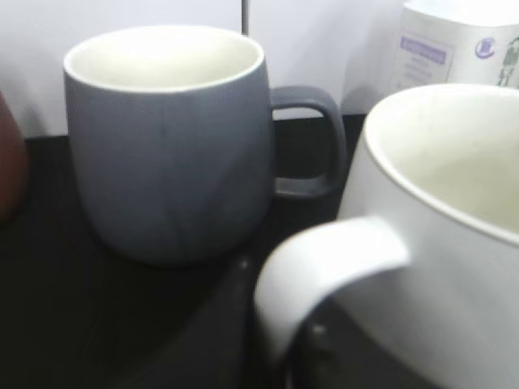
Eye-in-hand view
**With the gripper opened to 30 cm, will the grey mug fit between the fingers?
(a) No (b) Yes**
(b) Yes

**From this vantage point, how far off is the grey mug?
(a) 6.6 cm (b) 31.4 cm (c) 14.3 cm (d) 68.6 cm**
(c) 14.3 cm

